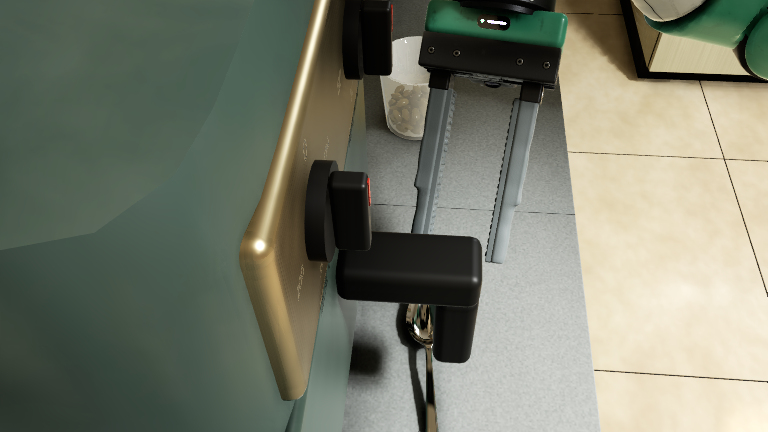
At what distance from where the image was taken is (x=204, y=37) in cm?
18.5

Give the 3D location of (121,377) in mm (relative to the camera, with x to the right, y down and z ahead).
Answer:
(-67, 41, 175)

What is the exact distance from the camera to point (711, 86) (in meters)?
1.87

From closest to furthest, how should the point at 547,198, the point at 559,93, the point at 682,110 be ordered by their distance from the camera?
the point at 547,198
the point at 559,93
the point at 682,110

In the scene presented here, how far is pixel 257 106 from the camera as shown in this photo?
19.3cm

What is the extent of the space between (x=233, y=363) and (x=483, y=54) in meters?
0.26

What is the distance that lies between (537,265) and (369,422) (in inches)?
6.70

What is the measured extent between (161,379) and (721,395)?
135.4 cm

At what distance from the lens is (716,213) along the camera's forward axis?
158.4 centimetres

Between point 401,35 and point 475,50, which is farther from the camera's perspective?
point 401,35

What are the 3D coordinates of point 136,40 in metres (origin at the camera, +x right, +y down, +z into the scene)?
(-0.064, -0.045, 0.178)

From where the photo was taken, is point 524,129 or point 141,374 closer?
point 141,374

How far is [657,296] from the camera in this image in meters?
1.45

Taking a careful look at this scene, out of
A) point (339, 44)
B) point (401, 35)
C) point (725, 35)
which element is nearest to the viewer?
point (339, 44)

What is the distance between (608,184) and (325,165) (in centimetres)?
152.4

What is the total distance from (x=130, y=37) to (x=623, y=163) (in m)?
1.65

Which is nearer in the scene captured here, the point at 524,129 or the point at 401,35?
the point at 524,129

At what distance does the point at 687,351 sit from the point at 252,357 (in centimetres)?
134.0

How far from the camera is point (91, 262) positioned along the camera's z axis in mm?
150

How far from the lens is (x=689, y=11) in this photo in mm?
460

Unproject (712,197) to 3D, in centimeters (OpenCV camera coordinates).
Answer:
(77.3, -4.4, 161.5)

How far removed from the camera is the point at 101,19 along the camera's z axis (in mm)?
179

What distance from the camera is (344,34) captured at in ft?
0.94
